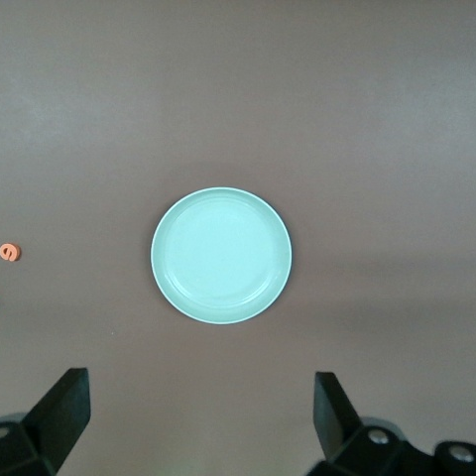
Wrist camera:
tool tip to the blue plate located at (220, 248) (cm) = 40.0
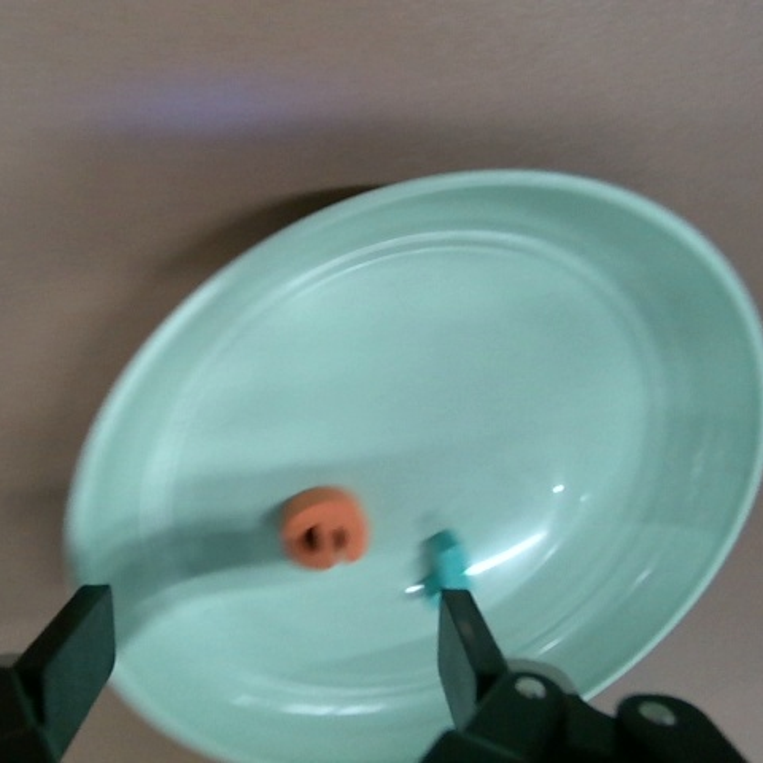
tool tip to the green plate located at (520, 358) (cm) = 9.6
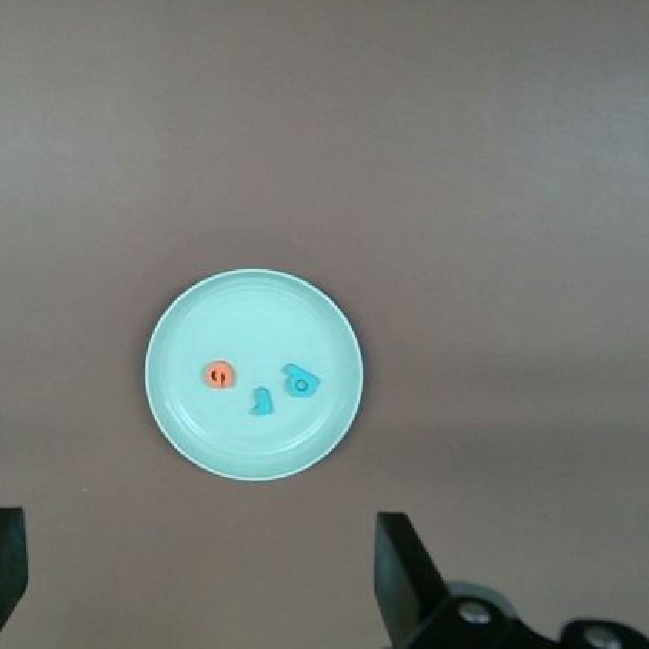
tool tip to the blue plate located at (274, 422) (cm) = 40.7
